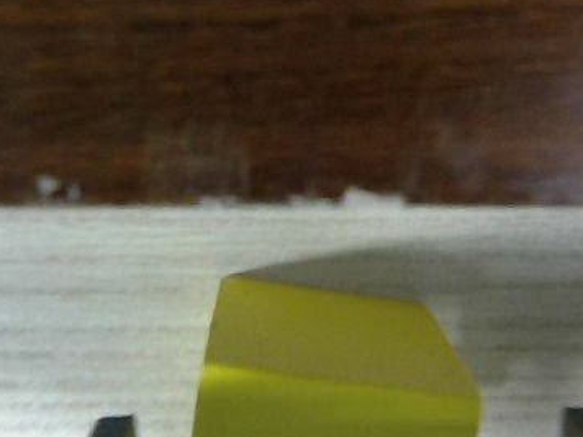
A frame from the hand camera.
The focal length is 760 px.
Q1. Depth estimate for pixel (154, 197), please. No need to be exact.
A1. 108 millimetres.

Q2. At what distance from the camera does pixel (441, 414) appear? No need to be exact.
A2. 125 millimetres.

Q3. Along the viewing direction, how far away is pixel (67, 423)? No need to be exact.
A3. 169 millimetres.

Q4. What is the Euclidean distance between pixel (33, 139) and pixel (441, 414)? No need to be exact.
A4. 76 millimetres.

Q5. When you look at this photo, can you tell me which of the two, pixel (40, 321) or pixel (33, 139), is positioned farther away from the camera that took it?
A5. Pixel (40, 321).

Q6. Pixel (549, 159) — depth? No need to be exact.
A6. 107 millimetres.

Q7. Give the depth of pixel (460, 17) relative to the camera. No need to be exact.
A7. 104 millimetres.

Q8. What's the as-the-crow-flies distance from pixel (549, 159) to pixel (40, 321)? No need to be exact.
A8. 111 millimetres.

